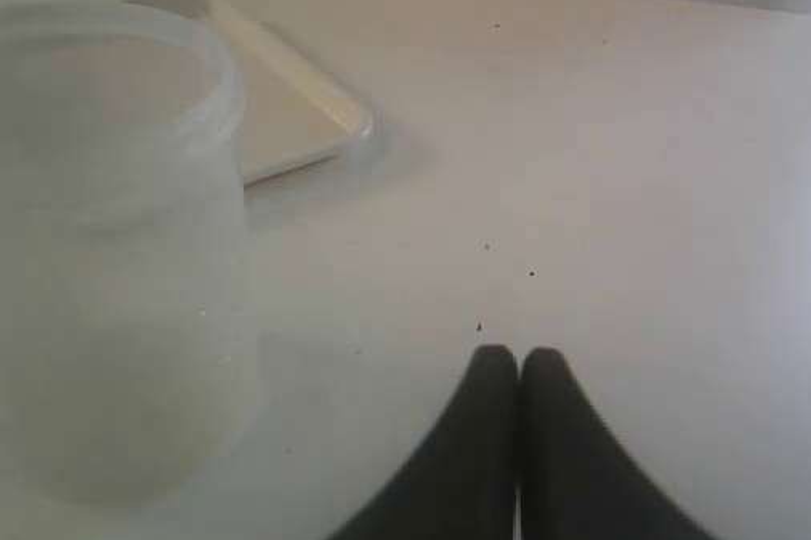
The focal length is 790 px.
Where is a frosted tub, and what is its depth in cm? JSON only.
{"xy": [114, 236], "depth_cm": 17.7}
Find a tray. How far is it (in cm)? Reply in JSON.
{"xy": [297, 109], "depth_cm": 41.9}
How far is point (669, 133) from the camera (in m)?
0.44
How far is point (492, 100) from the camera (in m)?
0.45
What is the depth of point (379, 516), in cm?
7.5
